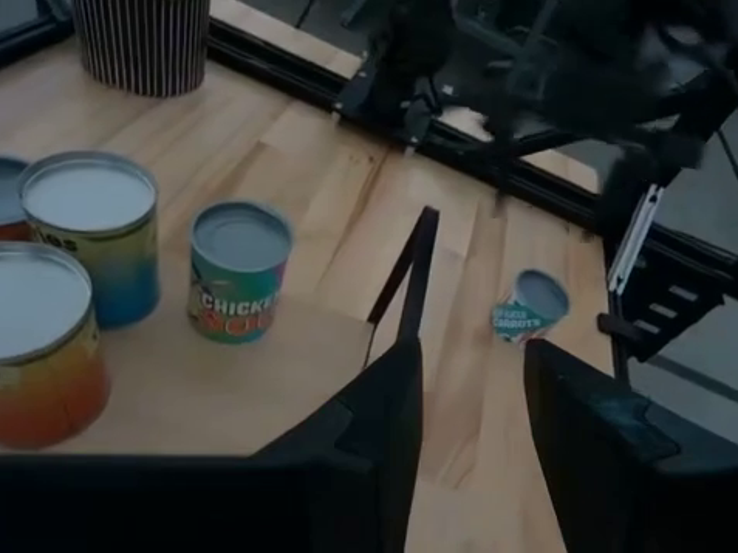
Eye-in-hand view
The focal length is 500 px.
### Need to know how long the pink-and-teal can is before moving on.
Approximately 10 centimeters

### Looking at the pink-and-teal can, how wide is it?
Approximately 6 centimeters

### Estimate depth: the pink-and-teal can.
Approximately 30 centimeters

